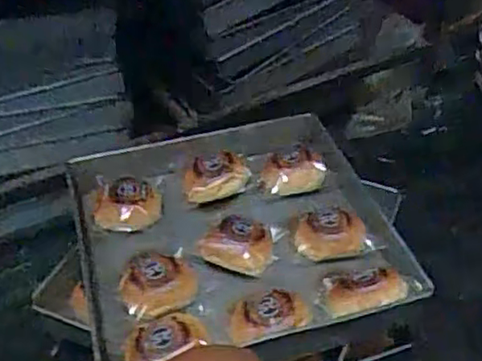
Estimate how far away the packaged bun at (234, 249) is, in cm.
86.7
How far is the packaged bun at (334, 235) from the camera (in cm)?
88.5
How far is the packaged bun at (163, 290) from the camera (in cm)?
81.6
